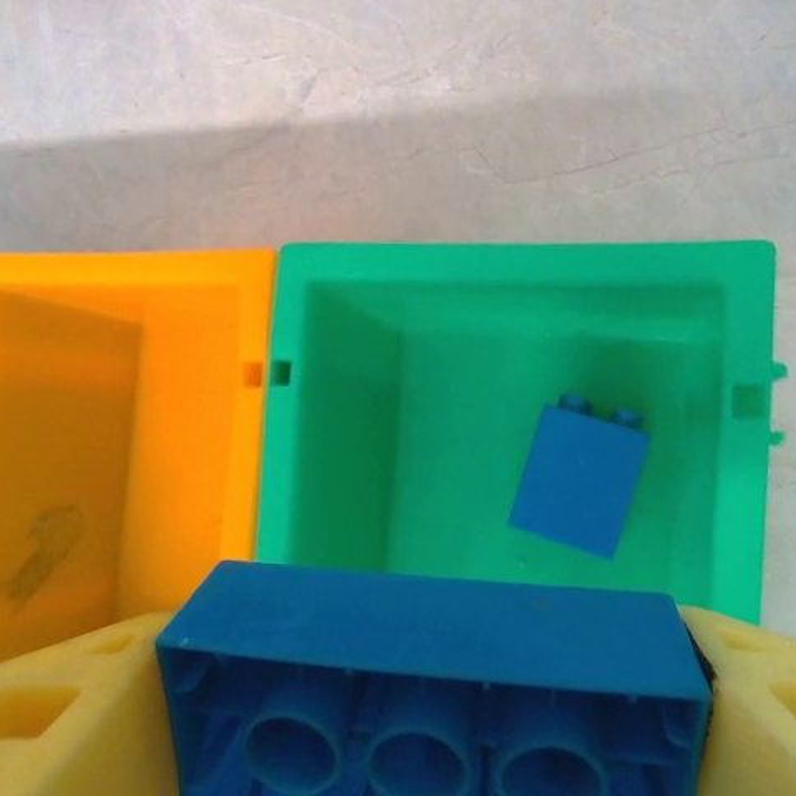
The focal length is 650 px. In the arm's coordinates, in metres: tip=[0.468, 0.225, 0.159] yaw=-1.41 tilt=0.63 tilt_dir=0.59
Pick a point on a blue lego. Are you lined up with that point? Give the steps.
Blue lego: at (433, 639)
Going straight down, the gripper lands at: (423, 646)
Offset right in the image ≈ 0.007 m
Offset up in the image ≈ 0.006 m
Image right, in the arm's axes = (cos(yaw), sin(yaw)) = (cos(-1.41), sin(-1.41)) = (0.160, -0.987)
Image up, in the arm's axes = (-sin(yaw), cos(yaw)) = (0.987, 0.160)
Move = offset right · image right + offset up · image up = 0.007 · (0.160, -0.987) + 0.006 · (0.987, 0.160) = (0.007, -0.006) m
New position = tip + move = (0.468, 0.225) + (0.007, -0.006) = (0.475, 0.219) m
Length of the move = √(0.007² + (-0.006)²) = 0.009 m
Lined up (within 0.02 m)? 0.009 < 0.02, so yes
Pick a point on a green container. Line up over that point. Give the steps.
Green container: at (330, 349)
Going straight down, the gripper lands at: (423, 646)
Offset right in the image ≈ -0.049 m
Offset up in the image ≈ 0.060 m
Image right, in the arm's axes = (cos(yaw), sin(yaw)) = (cos(-1.41), sin(-1.41)) = (0.160, -0.987)
Image up, in the arm's axes = (-sin(yaw), cos(yaw)) = (0.987, 0.160)
Move = offset right · image right + offset up · image up = -0.049 · (0.160, -0.987) + 0.060 · (0.987, 0.160) = (0.051, 0.058) m
New position = tip + move = (0.468, 0.225) + (0.051, 0.058) = (0.519, 0.283) m
Length of the move = √(0.051² + 0.058²) = 0.077 m
Lined up before the move (within 0.02 m)? 0.077 ≥ 0.02, so no
